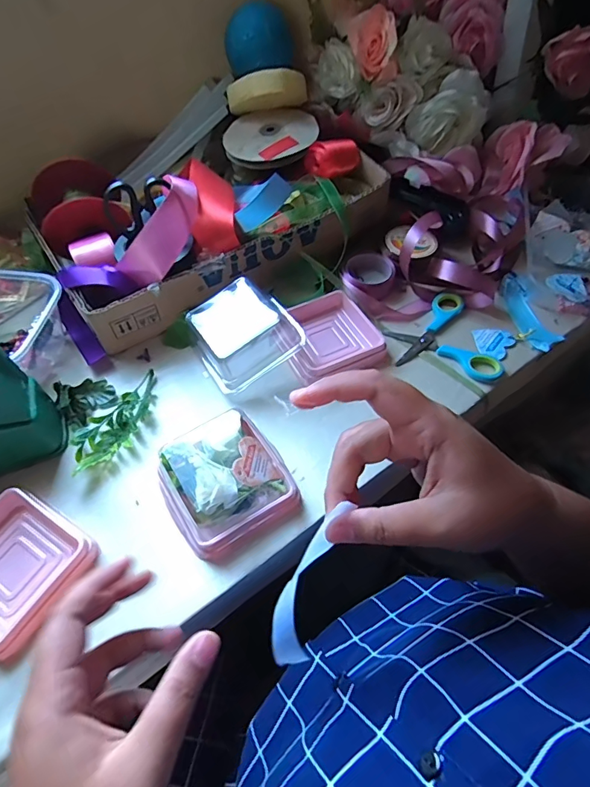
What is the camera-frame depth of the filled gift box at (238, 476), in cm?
35.5
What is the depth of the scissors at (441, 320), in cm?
45.9
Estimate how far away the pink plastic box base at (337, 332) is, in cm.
45.2
